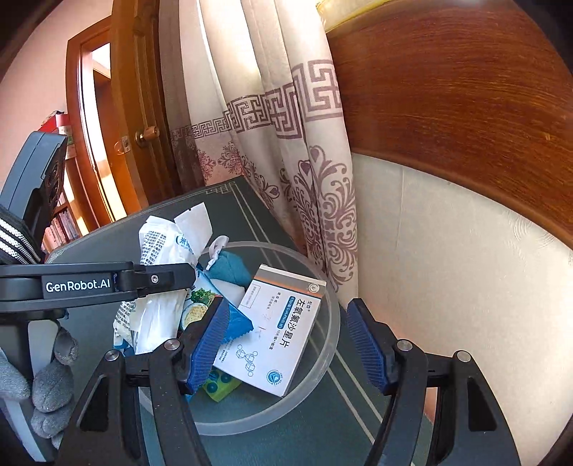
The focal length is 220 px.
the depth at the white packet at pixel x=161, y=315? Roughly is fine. about 139mm
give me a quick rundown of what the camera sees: A robot gripper is over a dark table holding a clear round bowl of packets and a white box, with a patterned curtain, an open wooden door or window frame and a wood-topped pale panel around it.
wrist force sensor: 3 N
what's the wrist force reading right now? 3 N
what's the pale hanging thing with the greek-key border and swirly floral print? It's a curtain.
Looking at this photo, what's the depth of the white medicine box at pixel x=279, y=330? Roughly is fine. about 161mm
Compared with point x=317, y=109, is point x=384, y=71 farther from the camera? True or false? false
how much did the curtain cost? Can't tell the curtain's price from a photo.
